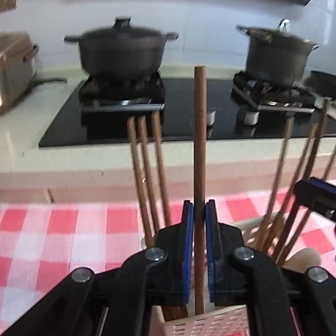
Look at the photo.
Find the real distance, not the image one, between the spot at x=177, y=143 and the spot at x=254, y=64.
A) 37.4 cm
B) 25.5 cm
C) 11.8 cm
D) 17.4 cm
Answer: A
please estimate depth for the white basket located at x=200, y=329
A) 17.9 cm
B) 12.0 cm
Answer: A
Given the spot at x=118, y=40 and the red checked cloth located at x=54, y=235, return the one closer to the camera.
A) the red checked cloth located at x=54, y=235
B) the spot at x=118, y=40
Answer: A
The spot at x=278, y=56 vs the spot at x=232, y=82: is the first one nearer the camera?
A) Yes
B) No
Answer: A
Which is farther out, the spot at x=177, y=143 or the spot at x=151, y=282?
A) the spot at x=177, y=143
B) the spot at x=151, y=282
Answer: A
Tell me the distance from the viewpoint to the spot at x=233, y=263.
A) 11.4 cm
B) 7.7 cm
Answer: B
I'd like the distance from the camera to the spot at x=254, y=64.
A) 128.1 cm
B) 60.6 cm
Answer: B
